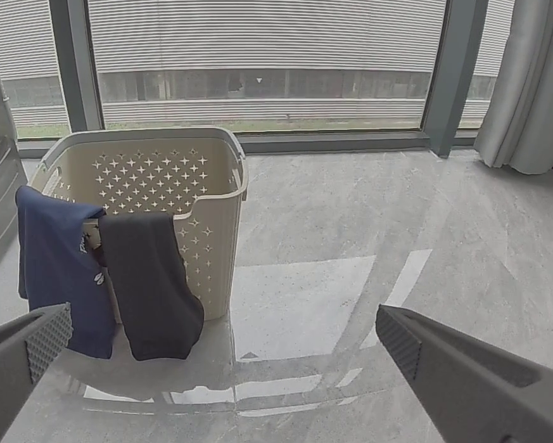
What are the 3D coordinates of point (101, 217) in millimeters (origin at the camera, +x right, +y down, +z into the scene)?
(-265, 2, 463)

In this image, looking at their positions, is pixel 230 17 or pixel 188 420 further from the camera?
pixel 230 17

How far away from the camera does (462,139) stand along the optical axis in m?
1.49

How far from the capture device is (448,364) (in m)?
0.08

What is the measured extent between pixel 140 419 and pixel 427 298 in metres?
0.69

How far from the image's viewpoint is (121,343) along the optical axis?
648 millimetres

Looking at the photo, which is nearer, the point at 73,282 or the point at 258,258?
the point at 73,282

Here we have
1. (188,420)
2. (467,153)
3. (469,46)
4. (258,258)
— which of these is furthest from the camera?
(467,153)

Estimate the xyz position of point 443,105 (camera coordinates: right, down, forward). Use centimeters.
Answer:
(74.0, -46.5, 131.7)

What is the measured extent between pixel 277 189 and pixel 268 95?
0.40 metres

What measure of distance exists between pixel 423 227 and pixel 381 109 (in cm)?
62.3

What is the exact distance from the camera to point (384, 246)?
96.5 cm

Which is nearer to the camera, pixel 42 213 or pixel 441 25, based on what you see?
pixel 42 213

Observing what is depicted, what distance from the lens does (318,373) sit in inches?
26.17

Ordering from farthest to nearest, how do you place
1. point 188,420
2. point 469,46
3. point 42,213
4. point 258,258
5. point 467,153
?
point 467,153 → point 469,46 → point 258,258 → point 188,420 → point 42,213

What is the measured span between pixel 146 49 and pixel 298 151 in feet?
2.38

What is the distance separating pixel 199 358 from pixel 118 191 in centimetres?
41.4

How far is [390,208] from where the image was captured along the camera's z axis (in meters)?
1.10

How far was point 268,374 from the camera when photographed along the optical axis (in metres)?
0.65

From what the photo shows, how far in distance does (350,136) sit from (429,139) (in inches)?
15.68

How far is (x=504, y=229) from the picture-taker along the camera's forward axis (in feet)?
3.47

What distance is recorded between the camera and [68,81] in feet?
2.90

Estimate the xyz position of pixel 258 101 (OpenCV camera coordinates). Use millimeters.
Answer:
(-65, -476, 1250)
